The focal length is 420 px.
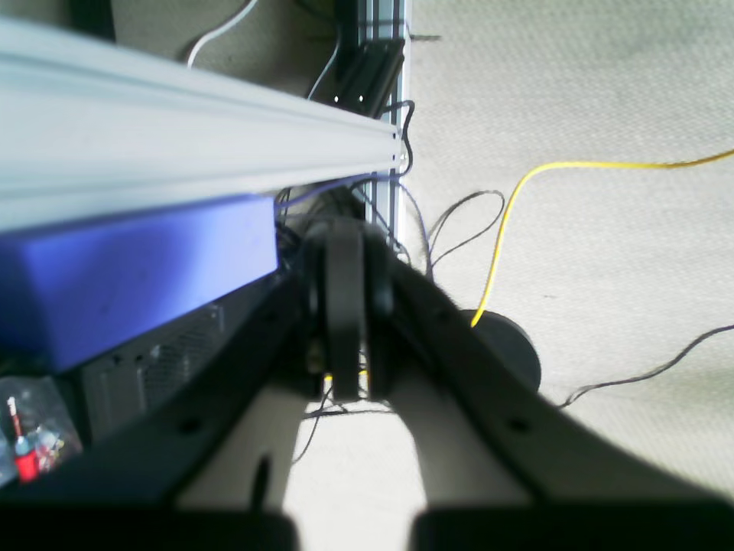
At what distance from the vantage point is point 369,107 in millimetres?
590

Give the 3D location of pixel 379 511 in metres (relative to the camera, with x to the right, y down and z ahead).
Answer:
(0.029, 0.565, 1.002)

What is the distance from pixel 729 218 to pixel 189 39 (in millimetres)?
973

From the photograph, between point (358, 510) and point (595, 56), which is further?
point (358, 510)

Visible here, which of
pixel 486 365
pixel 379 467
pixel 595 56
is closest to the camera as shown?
pixel 486 365

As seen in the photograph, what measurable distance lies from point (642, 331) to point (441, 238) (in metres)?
0.389

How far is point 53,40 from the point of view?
133 millimetres

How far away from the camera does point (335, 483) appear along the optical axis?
100.3 centimetres

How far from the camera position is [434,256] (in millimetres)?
789

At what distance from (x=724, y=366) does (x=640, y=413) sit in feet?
0.521

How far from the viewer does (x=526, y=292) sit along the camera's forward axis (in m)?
0.776

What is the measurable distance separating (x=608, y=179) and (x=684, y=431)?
49.4 centimetres

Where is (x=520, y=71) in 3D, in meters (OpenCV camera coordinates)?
(0.244, -0.325, 0.673)

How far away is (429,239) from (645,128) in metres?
0.378

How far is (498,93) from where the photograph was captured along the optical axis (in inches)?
27.12

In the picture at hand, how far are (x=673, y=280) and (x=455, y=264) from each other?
360 mm

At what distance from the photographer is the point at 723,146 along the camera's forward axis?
2.110ft

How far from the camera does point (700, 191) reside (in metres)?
0.669

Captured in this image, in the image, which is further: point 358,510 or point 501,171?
point 358,510

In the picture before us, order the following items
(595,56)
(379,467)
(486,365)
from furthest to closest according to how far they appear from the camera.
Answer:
(379,467) → (595,56) → (486,365)

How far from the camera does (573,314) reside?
2.516 ft

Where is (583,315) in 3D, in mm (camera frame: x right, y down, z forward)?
(391, 73, 764)
